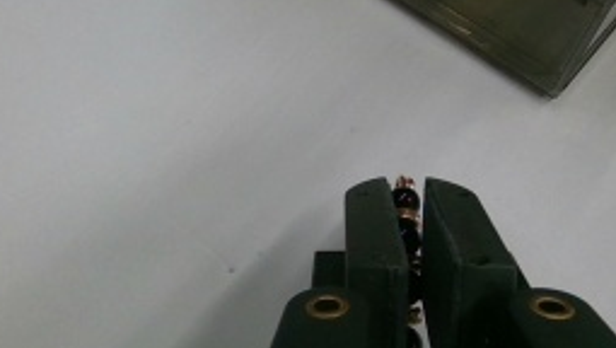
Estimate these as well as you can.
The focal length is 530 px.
1. Any idea how far the spot at pixel [353, 10] is from the spot at pixel [83, 97] (centimeters)? Round it.
Roughly 9 cm
2. Calculate the distance from the spot at pixel [305, 327] to the spot at pixel [578, 95]. (in centimeters) Round it.
Roughly 13 cm
3. From this vantage point, how far off is the spot at pixel [353, 10] (centimeters)? Round it.
Roughly 17 cm
4. Work out how far the spot at pixel [305, 327] is from the camera's viewpoint. (in centimeters) Round it.
Roughly 7 cm
